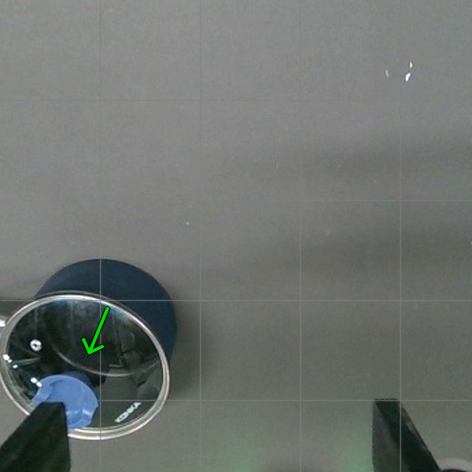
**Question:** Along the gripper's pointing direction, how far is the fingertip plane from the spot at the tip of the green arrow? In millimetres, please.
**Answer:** About 349 mm along the axis.

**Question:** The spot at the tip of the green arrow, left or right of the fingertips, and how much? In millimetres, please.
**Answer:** Close to 155 mm to the left.

